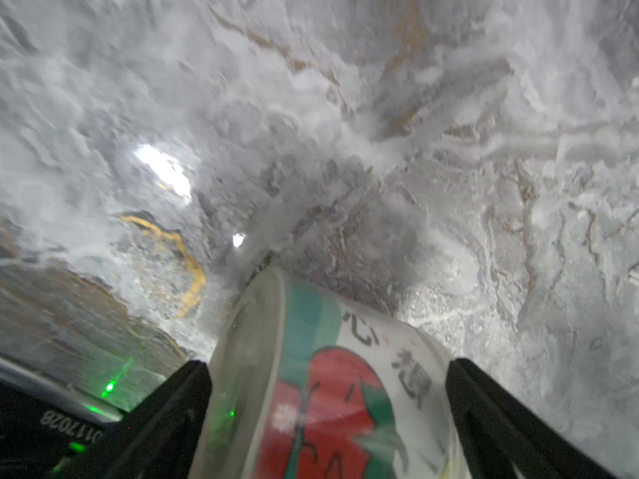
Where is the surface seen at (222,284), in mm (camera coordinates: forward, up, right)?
(128, -19, -45)

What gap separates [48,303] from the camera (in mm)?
119

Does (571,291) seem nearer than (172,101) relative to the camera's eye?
No

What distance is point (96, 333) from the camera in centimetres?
12.9

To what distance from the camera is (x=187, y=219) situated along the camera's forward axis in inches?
4.42

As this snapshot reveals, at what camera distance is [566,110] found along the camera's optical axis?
11.8 cm

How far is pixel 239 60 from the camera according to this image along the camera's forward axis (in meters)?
0.090

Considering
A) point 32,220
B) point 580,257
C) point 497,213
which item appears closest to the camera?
point 32,220

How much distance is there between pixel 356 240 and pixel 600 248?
6.27 inches

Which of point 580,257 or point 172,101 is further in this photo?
point 580,257

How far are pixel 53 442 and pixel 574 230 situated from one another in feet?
0.954

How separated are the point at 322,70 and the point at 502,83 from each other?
0.257 feet

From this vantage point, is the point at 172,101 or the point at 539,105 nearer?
the point at 172,101

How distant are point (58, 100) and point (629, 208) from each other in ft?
0.907

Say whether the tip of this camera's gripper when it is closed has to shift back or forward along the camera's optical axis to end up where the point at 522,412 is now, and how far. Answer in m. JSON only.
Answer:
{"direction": "back", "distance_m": 0.031}

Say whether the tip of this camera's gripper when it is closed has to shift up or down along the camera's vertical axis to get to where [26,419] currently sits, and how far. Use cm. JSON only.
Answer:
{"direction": "down", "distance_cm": 3.1}

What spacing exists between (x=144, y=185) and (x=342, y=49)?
0.088m

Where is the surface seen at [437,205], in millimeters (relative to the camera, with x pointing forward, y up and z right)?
(129, 16, 58)

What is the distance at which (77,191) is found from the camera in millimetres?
102

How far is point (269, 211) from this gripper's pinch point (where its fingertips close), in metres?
0.065

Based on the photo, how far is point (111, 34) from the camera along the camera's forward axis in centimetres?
8.3

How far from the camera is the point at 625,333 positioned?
0.203 m

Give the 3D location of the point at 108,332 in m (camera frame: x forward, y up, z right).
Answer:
(0.130, -0.040, -0.098)

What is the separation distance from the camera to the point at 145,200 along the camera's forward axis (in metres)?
0.106

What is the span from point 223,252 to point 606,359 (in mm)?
302

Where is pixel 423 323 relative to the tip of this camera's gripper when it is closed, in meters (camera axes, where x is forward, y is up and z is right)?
(0.064, -0.002, 0.059)

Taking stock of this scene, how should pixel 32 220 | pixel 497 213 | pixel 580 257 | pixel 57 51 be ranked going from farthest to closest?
pixel 580 257 → pixel 497 213 → pixel 32 220 → pixel 57 51
